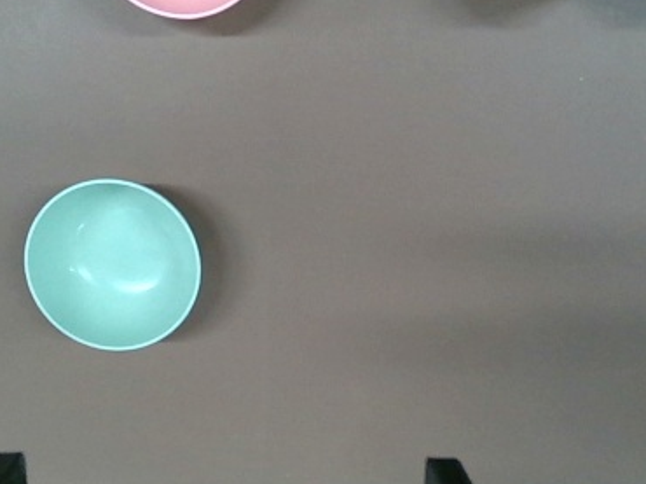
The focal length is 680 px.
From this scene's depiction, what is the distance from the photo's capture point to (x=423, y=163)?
21.48 inches

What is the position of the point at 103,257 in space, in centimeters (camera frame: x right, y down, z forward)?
(-18.3, 1.3, 55.2)

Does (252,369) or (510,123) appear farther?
(252,369)

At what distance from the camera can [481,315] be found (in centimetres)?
57.7

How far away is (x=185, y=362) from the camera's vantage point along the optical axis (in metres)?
0.581

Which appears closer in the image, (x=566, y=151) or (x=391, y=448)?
(x=566, y=151)

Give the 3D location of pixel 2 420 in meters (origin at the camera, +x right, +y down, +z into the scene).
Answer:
(-0.287, 0.160, 0.588)

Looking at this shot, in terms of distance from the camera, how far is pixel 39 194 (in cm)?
54.2

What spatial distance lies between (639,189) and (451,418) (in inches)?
9.67

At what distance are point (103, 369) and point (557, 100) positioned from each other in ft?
1.434

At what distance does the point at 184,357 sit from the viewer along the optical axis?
22.81 inches

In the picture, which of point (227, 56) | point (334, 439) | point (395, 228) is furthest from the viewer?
point (334, 439)

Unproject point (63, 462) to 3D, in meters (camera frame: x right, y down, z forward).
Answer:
(-0.235, 0.199, 0.599)

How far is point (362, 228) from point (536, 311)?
164mm

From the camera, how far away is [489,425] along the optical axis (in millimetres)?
602

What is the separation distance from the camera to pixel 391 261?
1.851ft

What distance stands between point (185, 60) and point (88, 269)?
7.47 inches

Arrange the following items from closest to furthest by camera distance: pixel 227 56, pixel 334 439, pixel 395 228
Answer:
pixel 227 56, pixel 395 228, pixel 334 439

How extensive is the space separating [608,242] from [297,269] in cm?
25.5

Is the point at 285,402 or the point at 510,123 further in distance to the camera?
the point at 285,402

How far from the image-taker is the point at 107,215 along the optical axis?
0.541m

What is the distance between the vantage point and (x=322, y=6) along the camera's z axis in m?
0.514

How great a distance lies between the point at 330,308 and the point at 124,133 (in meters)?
0.222
